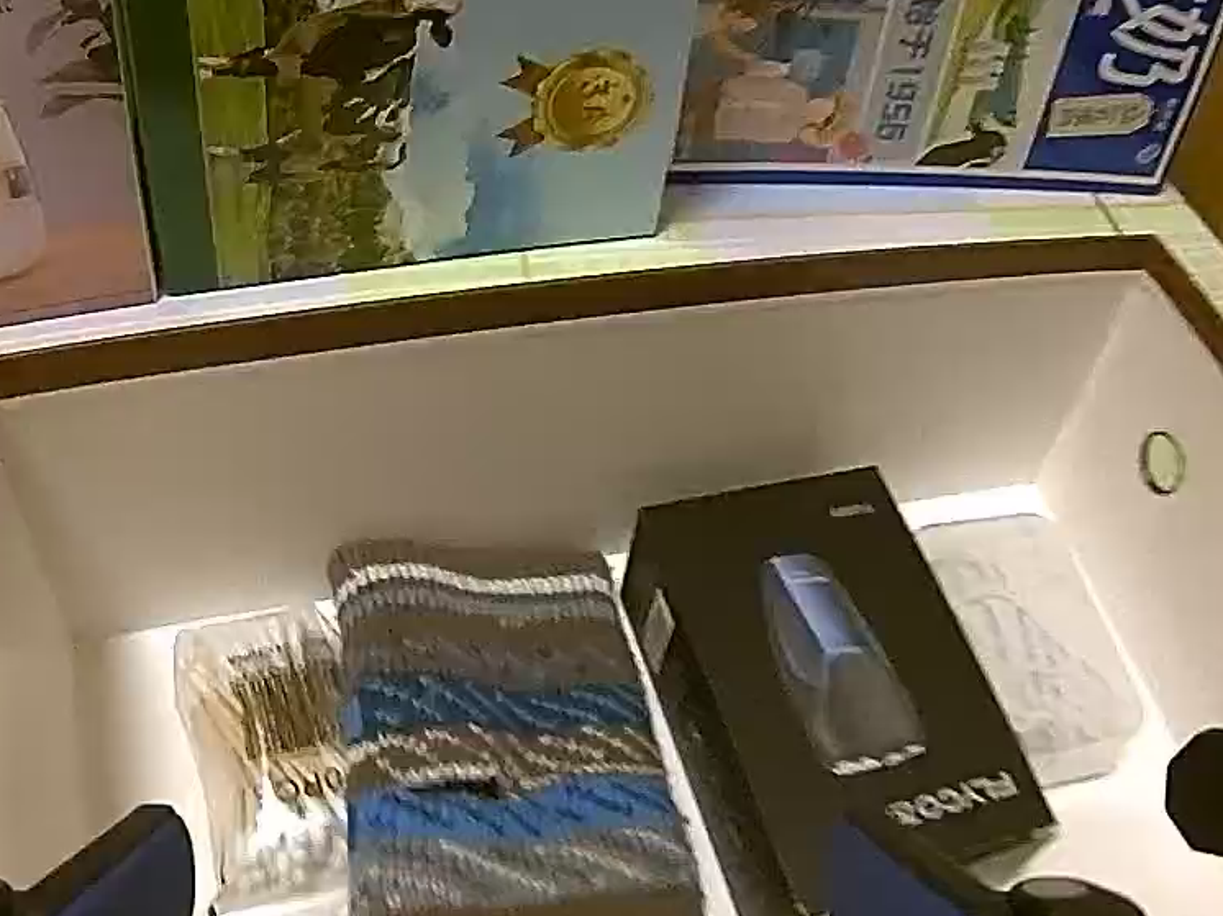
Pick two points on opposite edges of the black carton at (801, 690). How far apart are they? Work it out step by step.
Real size ≈ 8.5 cm
Opposite edges: (678, 746), (956, 620)
Apparent size = √((956 - 678)² + (746 - 620)²) = 305 px
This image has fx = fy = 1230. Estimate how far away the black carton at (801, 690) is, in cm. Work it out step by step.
Distance from the camera = focal length · real size / apparent size = 1230 · 8.5 / 305 = 34.3 cm
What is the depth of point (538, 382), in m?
0.316
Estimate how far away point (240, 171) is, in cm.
41.8
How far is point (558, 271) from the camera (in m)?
0.480
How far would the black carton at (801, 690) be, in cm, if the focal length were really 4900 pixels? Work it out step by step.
Distance from the camera = focal length · real size / apparent size = 4900 · 8.5 / 305 = 136.6 cm
